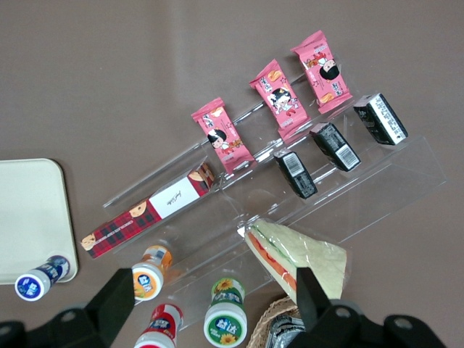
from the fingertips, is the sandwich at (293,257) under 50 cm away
Yes.

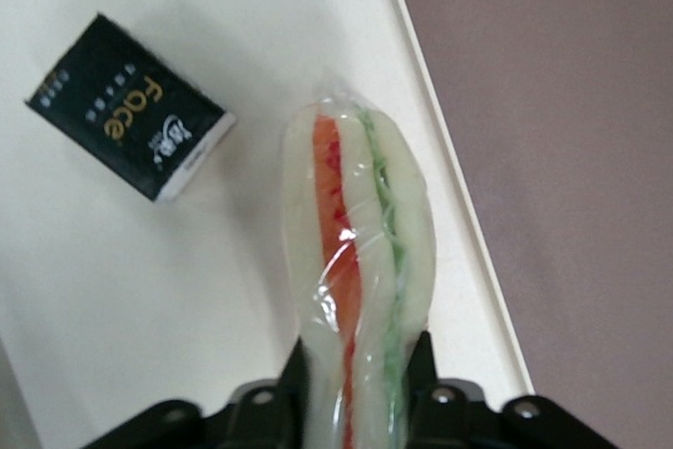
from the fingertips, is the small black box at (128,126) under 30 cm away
Yes.

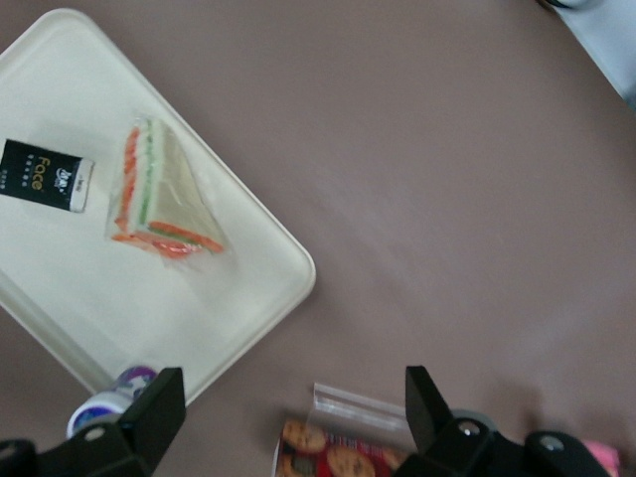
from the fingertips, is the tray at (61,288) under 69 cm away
Yes.

